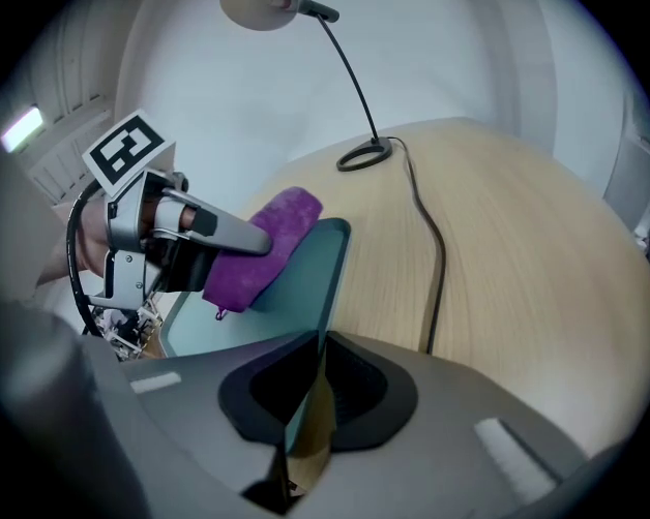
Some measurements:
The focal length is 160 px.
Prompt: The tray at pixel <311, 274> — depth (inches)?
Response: 6.2 inches

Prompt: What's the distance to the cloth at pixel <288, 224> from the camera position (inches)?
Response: 6.2 inches

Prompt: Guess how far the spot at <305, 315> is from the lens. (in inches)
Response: 5.5 inches

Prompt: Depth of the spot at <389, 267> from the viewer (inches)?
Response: 5.2 inches

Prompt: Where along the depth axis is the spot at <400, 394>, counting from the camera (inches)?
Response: 1.6 inches

